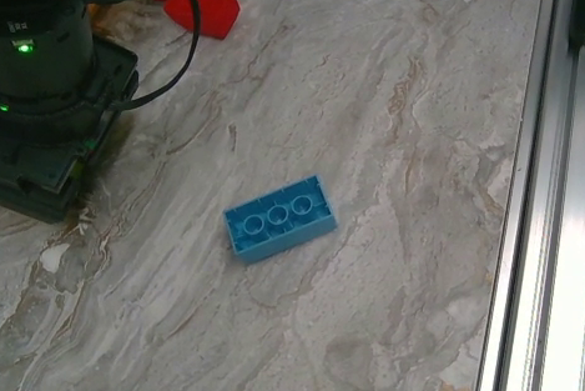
| width of the light blue studded plastic brick at x=293, y=215 in scene | 0.037 m. |
| the light blue studded plastic brick at x=293, y=215 end-to-end length | 0.064 m. |
| the light blue studded plastic brick at x=293, y=215 distance to camera | 0.305 m. |
